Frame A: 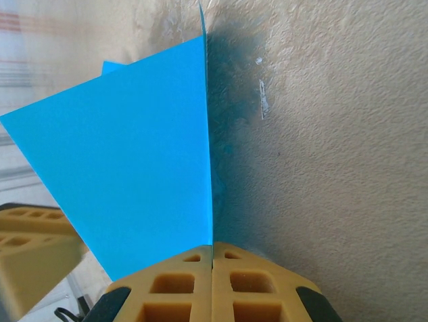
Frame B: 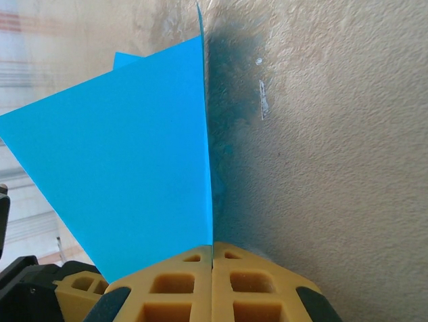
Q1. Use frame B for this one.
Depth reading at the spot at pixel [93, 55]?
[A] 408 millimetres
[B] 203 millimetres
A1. [B]

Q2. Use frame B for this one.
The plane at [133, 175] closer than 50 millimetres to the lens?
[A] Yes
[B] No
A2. [B]

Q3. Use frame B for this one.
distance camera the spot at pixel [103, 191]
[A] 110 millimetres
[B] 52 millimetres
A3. [A]

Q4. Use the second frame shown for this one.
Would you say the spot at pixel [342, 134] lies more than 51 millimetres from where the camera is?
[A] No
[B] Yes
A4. [B]

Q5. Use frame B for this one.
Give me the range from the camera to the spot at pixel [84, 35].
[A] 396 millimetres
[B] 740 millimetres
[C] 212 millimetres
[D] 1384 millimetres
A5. [C]

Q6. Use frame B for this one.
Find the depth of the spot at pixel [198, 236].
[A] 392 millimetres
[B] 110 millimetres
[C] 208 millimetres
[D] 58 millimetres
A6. [B]

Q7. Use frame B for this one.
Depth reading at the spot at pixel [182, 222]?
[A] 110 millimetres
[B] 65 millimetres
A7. [A]

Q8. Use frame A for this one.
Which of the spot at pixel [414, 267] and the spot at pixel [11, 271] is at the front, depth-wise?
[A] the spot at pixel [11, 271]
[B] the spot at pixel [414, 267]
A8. [B]

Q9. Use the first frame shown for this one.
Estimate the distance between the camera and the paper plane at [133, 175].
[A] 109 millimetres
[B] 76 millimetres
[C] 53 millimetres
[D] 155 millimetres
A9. [A]

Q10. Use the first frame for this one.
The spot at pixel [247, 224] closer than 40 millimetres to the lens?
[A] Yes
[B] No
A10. [B]

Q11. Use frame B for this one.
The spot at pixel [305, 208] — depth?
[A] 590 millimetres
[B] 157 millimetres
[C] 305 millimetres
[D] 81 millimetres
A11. [D]

